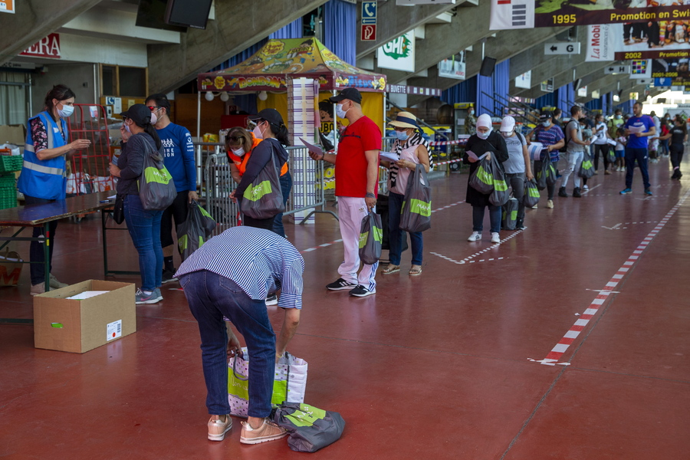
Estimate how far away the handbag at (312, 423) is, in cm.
350.6
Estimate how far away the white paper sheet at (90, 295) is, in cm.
514.1
